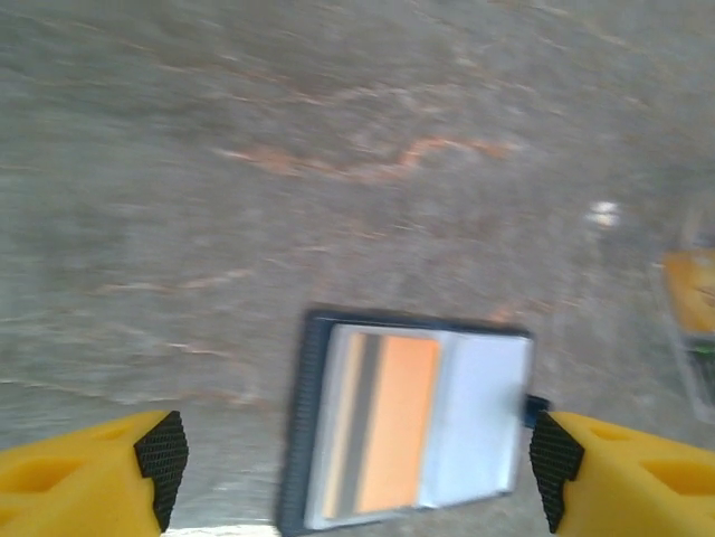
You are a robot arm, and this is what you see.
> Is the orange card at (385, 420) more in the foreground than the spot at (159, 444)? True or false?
False
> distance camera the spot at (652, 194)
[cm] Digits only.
35.7
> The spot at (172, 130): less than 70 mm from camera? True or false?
False
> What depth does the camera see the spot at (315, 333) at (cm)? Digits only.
19.8
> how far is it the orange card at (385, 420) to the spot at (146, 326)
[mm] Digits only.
118
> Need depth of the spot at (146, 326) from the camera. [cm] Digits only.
16.6
